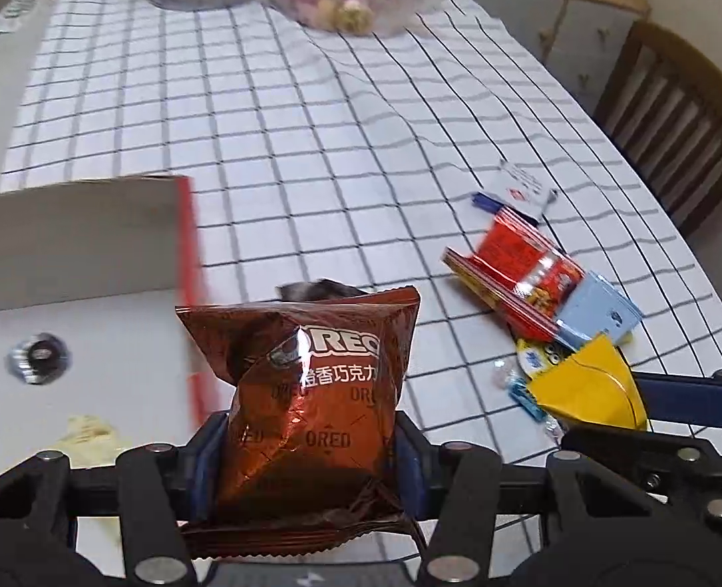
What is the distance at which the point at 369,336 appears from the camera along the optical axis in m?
0.13

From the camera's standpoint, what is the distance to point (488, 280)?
0.34 meters

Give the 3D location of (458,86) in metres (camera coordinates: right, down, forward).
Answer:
(0.118, -0.240, 0.541)

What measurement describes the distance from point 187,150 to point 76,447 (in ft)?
0.95

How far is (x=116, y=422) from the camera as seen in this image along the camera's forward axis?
0.901 ft

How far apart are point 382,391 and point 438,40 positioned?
2.012ft

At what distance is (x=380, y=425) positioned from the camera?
0.401 feet

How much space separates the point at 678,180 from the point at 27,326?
122.2cm

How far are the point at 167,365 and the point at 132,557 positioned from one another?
262 mm

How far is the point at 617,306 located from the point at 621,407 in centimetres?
24.0

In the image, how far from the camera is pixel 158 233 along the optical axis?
28.5 cm

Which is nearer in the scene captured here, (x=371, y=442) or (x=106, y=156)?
(x=371, y=442)

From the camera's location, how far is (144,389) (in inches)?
11.43

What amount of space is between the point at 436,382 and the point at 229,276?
0.16 m

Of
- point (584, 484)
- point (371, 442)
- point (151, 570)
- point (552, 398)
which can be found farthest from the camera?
point (552, 398)

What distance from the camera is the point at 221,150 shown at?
42.3 centimetres

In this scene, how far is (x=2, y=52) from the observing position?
0.49m

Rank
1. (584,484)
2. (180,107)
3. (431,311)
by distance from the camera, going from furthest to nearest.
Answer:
(180,107) > (431,311) > (584,484)

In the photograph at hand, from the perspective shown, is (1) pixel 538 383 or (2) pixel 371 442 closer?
(2) pixel 371 442

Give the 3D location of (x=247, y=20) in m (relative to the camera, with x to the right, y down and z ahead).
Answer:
(-0.140, -0.357, 0.569)

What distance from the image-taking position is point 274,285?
0.35m

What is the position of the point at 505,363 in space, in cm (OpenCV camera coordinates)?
(10.5, 5.0, 34.7)

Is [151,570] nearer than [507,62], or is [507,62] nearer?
[151,570]
